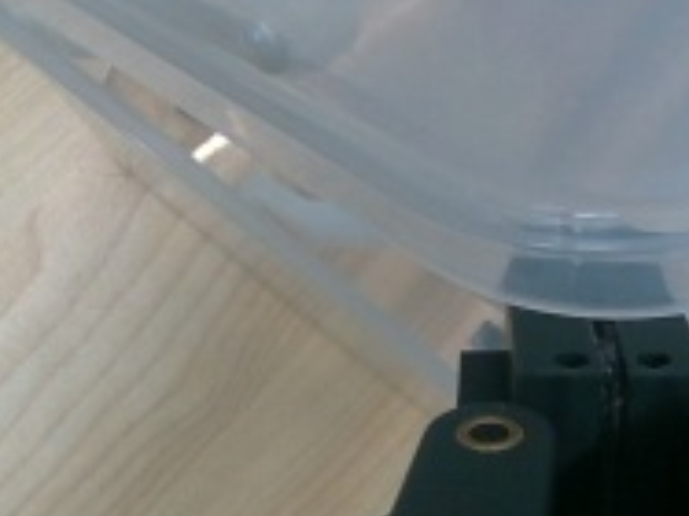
How far off is the surface at <134, 211> from whoever took this picture?
~0.261 m

The surface at <303, 315> and the surface at <49, 307>: distance?
~0.072 m

From where this photo was taken, how far away is the surface at <197, 337>?
~0.251 m

Could you estimate how far the surface at <303, 315> is from the camera?
~0.251 m

